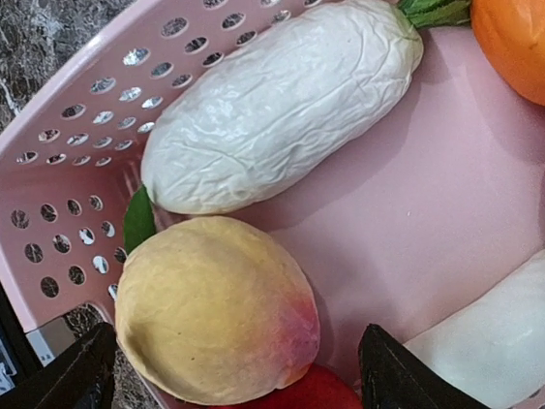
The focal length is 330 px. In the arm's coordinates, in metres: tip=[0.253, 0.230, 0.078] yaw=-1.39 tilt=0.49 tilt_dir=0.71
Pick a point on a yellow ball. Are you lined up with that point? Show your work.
Yellow ball: at (217, 307)
Spot straight below the gripper: (238, 345)
Gap right in the picture ≈ -0.007 m
Gap up in the picture ≈ 0.013 m
Picture right, in the arm's axes = (cos(yaw), sin(yaw)) = (cos(-1.39), sin(-1.39)) = (0.180, -0.984)
Picture up, in the arm's axes = (-sin(yaw), cos(yaw)) = (0.984, 0.180)
Move = gap right × picture right + gap up × picture up = -0.007 × (0.180, -0.984) + 0.013 × (0.984, 0.180) = (0.012, 0.009) m
New position = tip + move = (0.253, 0.230) + (0.012, 0.009) = (0.265, 0.239) m
Length of the move = √(0.012² + 0.009²) = 0.015 m
Lined up (within 0.02 m)? 0.015 < 0.02, so yes
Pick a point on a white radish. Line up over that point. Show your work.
White radish: at (275, 109)
Spot straight below the gripper: (238, 345)
Gap right in the picture ≈ 0.008 m
Gap up in the picture ≈ 0.073 m
Picture right, in the arm's axes = (cos(yaw), sin(yaw)) = (cos(-1.39), sin(-1.39)) = (0.180, -0.984)
Picture up, in the arm's axes = (-sin(yaw), cos(yaw)) = (0.984, 0.180)
Move = gap right × picture right + gap up × picture up = 0.008 × (0.180, -0.984) + 0.073 × (0.984, 0.180) = (0.073, 0.005) m
New position = tip + move = (0.253, 0.230) + (0.073, 0.005) = (0.326, 0.235) m
Length of the move = √(0.073² + 0.005²) = 0.073 m
Lined up before the move (within 0.02 m)? 0.073 ≥ 0.02, so no
